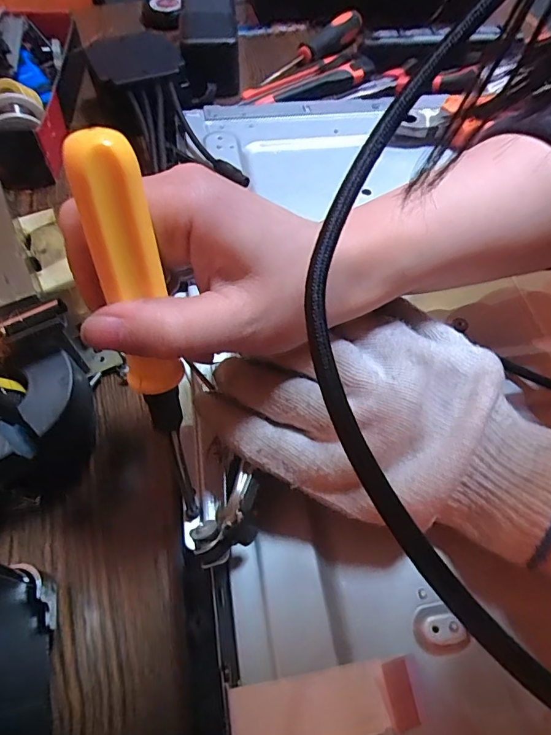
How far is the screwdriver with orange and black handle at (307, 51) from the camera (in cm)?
48.3
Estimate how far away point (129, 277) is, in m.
0.163
